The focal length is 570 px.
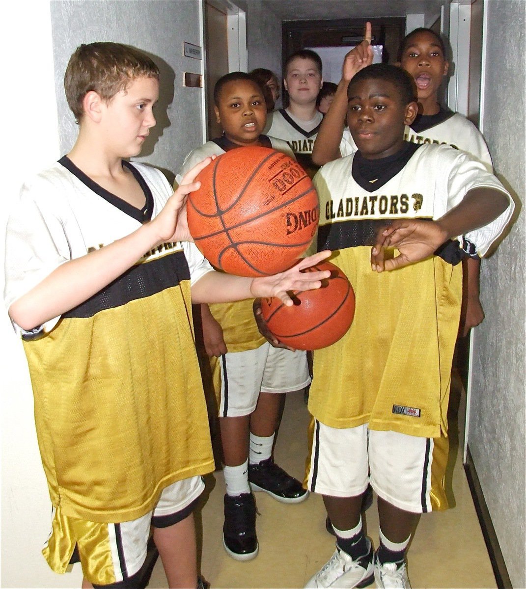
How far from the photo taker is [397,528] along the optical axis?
187 centimetres

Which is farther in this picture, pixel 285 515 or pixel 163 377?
pixel 285 515

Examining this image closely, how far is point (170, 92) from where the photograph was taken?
8.29 ft

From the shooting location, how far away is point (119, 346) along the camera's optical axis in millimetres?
1400

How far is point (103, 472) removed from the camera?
4.66 ft

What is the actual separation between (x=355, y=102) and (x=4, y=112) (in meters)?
1.01

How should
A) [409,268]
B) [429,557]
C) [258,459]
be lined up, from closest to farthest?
1. [409,268]
2. [429,557]
3. [258,459]

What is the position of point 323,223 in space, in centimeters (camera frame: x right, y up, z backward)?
(20, 23, -184)

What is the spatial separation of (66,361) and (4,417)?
1.63 feet

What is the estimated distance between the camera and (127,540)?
1.49 metres

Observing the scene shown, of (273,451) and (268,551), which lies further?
(273,451)

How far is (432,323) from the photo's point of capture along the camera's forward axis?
171 centimetres

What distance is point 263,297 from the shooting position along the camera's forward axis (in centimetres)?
169

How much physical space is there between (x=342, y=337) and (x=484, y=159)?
3.08 ft

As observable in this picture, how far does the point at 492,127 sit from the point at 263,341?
1.26m

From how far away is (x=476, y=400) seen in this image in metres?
2.57

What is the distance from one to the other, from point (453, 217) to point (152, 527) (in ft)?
4.56

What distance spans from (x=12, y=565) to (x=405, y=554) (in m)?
1.36

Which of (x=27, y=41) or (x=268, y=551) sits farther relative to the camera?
(x=268, y=551)

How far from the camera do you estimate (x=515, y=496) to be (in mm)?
1851

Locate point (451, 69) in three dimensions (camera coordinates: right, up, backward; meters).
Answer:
(1.37, 1.64, -4.12)

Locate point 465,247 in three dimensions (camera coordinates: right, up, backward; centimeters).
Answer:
(60, 14, -169)

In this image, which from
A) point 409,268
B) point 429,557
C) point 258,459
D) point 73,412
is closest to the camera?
point 73,412
